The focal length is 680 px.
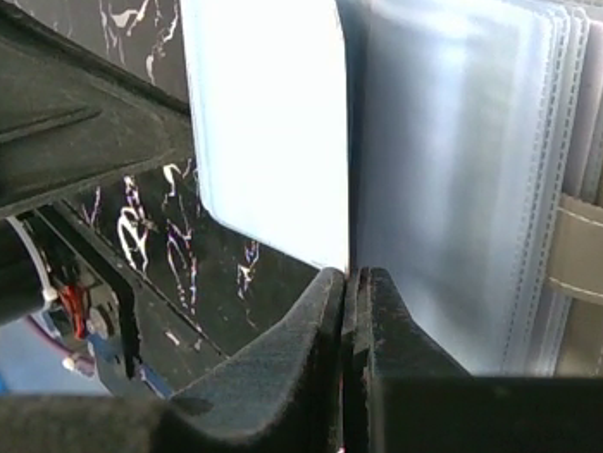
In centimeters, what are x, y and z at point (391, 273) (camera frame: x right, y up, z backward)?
(2.3, -1.2, -17.1)

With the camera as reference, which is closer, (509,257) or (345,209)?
(509,257)

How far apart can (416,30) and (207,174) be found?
105mm

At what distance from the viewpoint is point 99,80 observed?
0.724 feet

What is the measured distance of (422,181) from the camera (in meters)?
0.151

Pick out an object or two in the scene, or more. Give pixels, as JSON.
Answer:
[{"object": "clear sleeves", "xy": [471, 128]}]

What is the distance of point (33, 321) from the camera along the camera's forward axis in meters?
0.512

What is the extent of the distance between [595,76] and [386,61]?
4.7cm

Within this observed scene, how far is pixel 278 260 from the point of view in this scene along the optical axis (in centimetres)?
24.0

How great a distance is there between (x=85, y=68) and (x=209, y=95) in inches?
1.69

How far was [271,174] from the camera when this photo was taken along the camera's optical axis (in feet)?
0.661

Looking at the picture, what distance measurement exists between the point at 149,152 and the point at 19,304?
0.226m

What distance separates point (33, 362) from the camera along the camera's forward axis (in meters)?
0.596

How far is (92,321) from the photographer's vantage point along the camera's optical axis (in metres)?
0.399

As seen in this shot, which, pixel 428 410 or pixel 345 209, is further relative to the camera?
pixel 345 209

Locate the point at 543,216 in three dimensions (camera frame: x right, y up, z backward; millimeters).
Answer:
(48, 2, -130)

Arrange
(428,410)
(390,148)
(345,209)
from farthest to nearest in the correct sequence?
(345,209) > (390,148) > (428,410)

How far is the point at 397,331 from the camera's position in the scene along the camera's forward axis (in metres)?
0.101
